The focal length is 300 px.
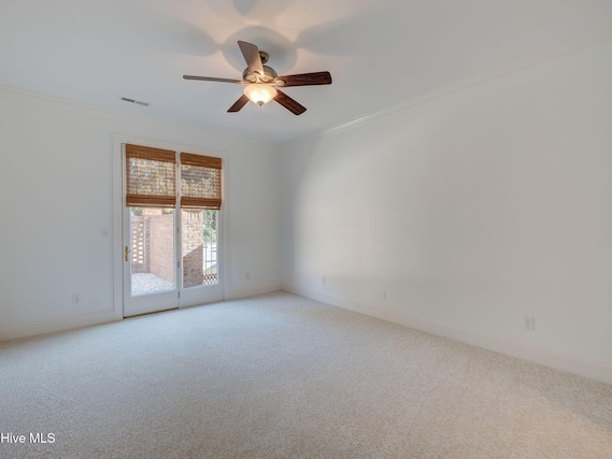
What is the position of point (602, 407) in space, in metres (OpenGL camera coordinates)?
(2.03, -1.22, -2.09)

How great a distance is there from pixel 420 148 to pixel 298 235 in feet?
8.19

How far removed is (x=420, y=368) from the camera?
2.67m

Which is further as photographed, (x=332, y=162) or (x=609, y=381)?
(x=332, y=162)

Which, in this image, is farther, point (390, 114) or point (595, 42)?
point (390, 114)

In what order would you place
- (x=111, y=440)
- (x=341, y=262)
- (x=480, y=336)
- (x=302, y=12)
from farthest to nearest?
(x=341, y=262) → (x=480, y=336) → (x=302, y=12) → (x=111, y=440)

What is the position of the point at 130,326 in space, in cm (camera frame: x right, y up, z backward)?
(-218, -120, -369)

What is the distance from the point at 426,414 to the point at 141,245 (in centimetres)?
387

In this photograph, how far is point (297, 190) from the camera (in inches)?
207

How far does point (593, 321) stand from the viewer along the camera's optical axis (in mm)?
2467

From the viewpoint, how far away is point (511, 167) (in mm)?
2871

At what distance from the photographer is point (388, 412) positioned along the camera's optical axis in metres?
2.04

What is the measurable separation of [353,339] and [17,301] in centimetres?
372

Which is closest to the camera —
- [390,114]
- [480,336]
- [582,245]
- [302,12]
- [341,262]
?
[302,12]

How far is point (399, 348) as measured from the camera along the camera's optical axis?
3.07m

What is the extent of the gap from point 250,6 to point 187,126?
282cm

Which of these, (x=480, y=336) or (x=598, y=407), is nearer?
(x=598, y=407)

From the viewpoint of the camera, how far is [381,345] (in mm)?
3154

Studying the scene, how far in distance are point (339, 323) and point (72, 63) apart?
3888 millimetres

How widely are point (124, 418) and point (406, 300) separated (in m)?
3.03

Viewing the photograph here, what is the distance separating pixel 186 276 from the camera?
4555 millimetres

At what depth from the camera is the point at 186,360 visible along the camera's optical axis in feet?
9.12

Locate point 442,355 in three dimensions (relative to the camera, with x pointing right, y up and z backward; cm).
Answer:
(132, -122, -293)
